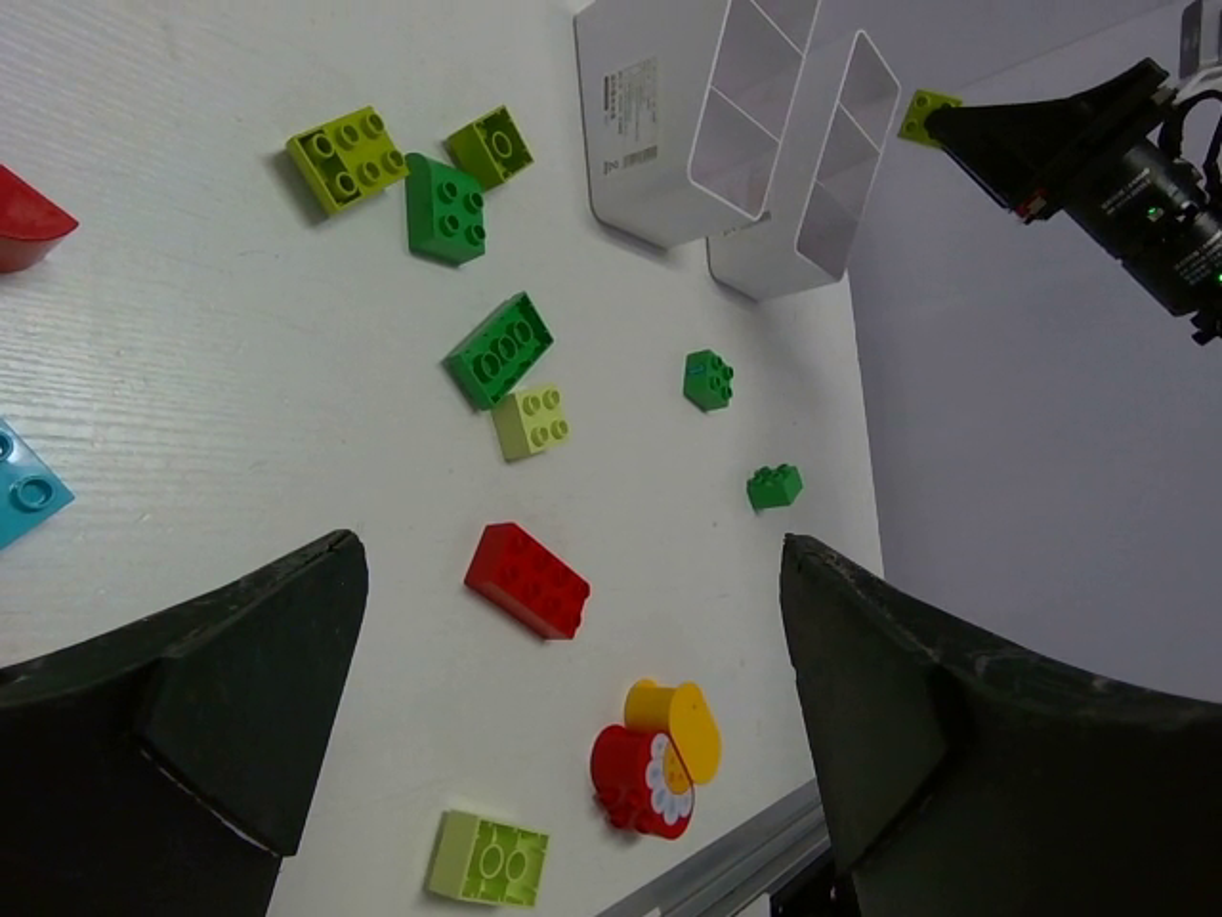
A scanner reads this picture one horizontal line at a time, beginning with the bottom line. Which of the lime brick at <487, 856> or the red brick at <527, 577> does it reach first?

the lime brick

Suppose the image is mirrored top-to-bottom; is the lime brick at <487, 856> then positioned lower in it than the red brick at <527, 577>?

no

